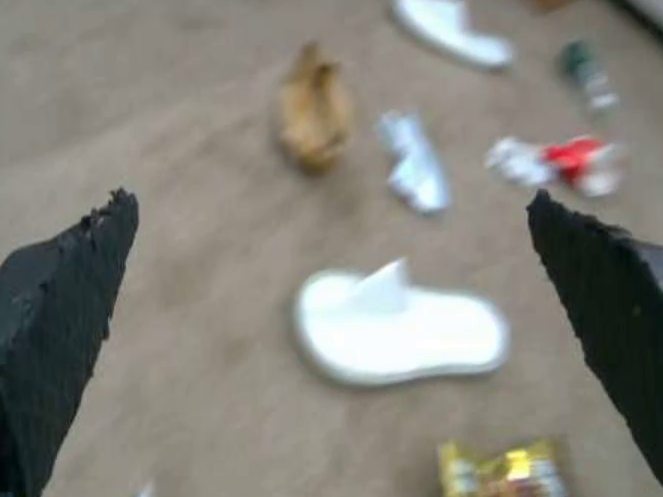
1. is the slipper at (400, 327) closer than 100 cm to the camera
Write 1 for yes and 0 for no.
1
2. Going by depth from the camera, is point (460, 253) the nearer one relative to point (295, 355)? Write 1 for yes and 0 for no.
0
3. how far is the slipper at (400, 327) from point (213, 170) in real life
(Unit: centimetres)
27.8 cm
4. From where this photo was taken, how far away is point (529, 26) (centimetres)?
119.1 cm
5. Depth check: which is nearer the camera, point (213, 170) or point (285, 64)?
point (213, 170)
